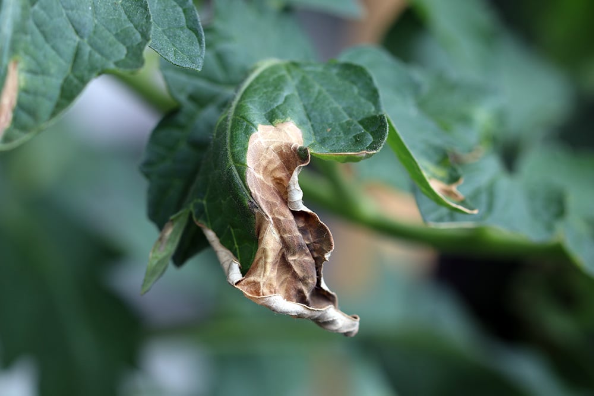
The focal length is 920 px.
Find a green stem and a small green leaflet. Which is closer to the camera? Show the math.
Green stem: pixel (423, 233), depth ≈ 21.1 cm
Small green leaflet: pixel (428, 123), depth ≈ 17.1 cm
Compare the depths: 17.1 < 21.1
Answer: small green leaflet
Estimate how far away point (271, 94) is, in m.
0.146
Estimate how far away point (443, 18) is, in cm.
24.8
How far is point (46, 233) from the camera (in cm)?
28.9
